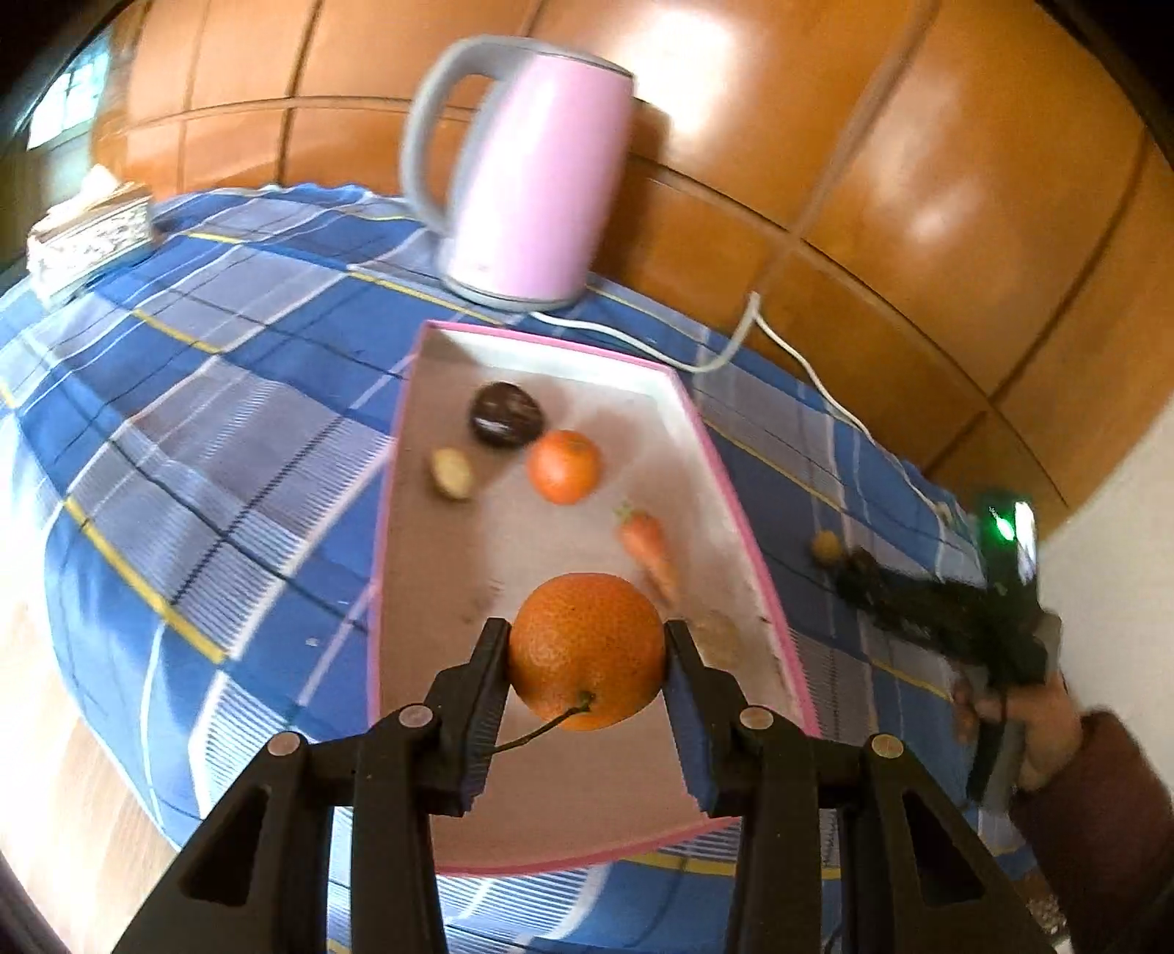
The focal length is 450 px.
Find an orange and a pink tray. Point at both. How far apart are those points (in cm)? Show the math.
Orange: at (585, 630), depth ~ 9.4 cm
Pink tray: at (569, 800), depth ~ 15.0 cm
Gap across the image ~ 8.7 cm
Depth gap = 15.0 - 9.4 = 5.6 cm
Straight-line distance = sqrt(gap across the image**2 + depth gap**2) = sqrt(8.7**2 + 5.6**2) = 10.3 cm
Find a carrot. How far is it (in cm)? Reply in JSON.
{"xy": [642, 534], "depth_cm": 22.7}
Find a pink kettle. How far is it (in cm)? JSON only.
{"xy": [540, 164], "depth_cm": 26.5}
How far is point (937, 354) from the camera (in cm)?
42.5
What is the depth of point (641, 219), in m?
0.439
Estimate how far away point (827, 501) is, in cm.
36.5
